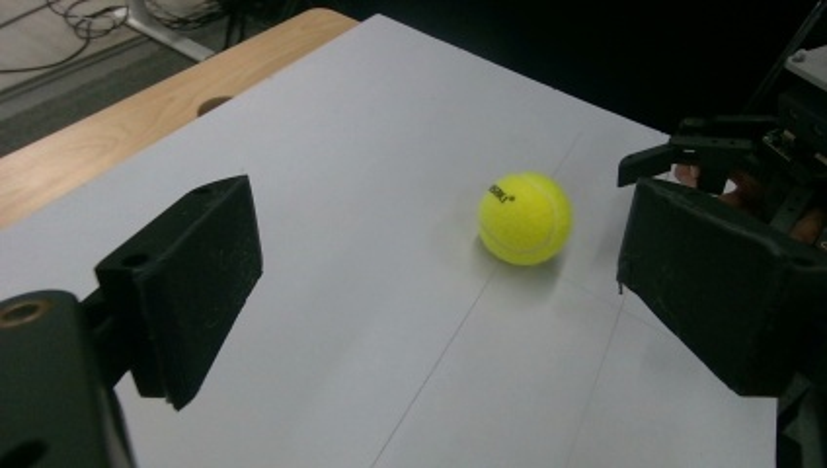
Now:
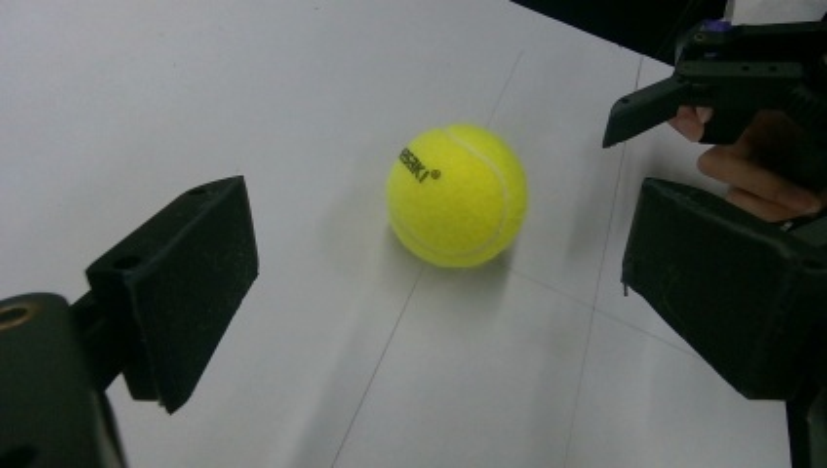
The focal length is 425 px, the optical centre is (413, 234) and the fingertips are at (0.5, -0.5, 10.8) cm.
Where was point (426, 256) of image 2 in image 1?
[500, 253]
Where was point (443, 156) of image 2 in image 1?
[517, 188]
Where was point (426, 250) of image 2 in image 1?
[501, 247]
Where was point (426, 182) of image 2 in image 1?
[505, 203]
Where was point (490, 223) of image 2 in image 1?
[544, 230]
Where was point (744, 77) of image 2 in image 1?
[713, 146]
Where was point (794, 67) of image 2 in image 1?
[746, 142]
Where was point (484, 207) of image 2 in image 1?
[541, 220]
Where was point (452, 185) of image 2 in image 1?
[522, 205]
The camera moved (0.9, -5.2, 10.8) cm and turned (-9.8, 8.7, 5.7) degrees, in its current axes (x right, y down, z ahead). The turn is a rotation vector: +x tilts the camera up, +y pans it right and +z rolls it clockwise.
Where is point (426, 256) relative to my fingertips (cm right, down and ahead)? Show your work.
In image 1: (500, 253)
Lens distortion: small
With the camera's turn undone = (500, 253) rotated by (9.8, -8.7, -5.7) degrees = (433, 175)
Parallax in y = 175 - 256 = -81 px
Pixels from centre = 175 - 234 = -59 px
Depth = (focal length × move down - pixels from centre × move ahead) / parallax = (425 × (-5.2) - (-59) × 10.8) / (-81) = (-2210 - (-637.2)) / (-81) = -1572.8 / (-81) = 19.4 cm
Right of the camera = (x - centre x) × depth / focal length = (426 - 413) × 19.4 / 425 = 0.6 cm
Down from the camera = (y - centre y) × depth / focal length = (256 - 234) × 19.4 / 425 = 1.0 cm
From the fingertips = (right, down, depth) - fingertips = (0.6, 1.0, 19.4) - (0.5, -0.5, 10.8) = (0.1, 1.5, 8.6) cm
If I closed now, would that point be between the fingertips? no
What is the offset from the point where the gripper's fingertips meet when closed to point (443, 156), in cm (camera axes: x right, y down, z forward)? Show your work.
In image 1: (517, 188)
Lens distortion: small
With the camera's turn undone = (517, 188) rotated by (9.8, -8.7, -5.7) degrees = (444, 107)
Parallax in y = 107 - 156 = -49 px
Pixels from centre = 107 - 234 = -127 px
Depth = (focal length × move down - pixels from centre × move ahead) / parallax = (425 × (-5.2) - (-127) × 10.8) / (-49) = (-2210 - (-1371.6)) / (-49) = -838.4 / (-49) = 17.1 cm
Right of the camera = (x - centre x) × depth / focal length = (443 - 413) × 17.1 / 425 = 1.2 cm
Down from the camera = (y - centre y) × depth / focal length = (156 - 234) × 17.1 / 425 = -3.1 cm
From the fingertips = (right, down, depth) - fingertips = (1.2, -3.1, 17.1) - (0.5, -0.5, 10.8) = (0.7, -2.6, 6.3) cm
If I closed now, would that point be between the fingertips? no
